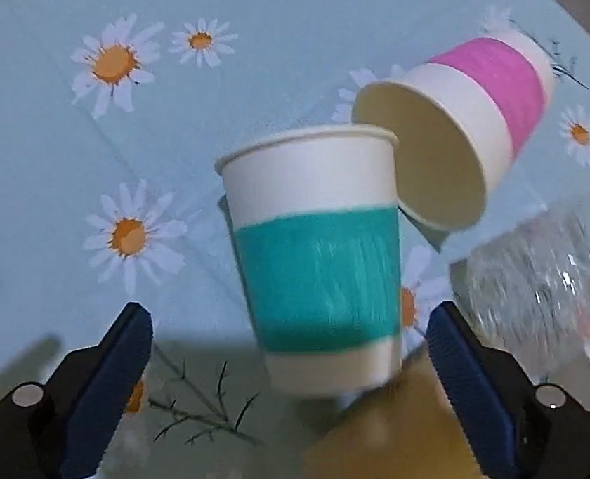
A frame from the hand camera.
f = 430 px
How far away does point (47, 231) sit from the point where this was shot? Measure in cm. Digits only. 20.0
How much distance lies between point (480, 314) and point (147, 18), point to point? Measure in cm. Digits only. 24.0
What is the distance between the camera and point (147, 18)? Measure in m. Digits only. 0.226
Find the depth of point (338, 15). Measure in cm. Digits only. 23.0
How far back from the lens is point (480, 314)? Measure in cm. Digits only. 15.6
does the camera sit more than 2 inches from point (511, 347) yes
